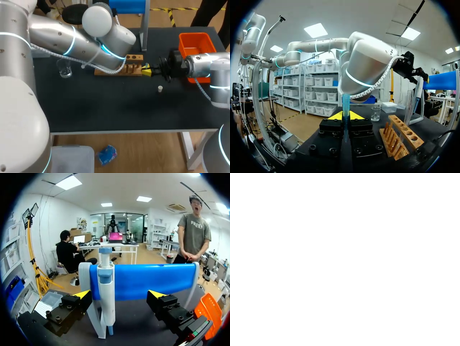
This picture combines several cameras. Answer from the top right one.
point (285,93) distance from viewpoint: 2.35 meters
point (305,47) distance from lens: 0.43 meters
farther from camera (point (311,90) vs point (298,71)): point (311,90)
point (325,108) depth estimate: 2.08 meters
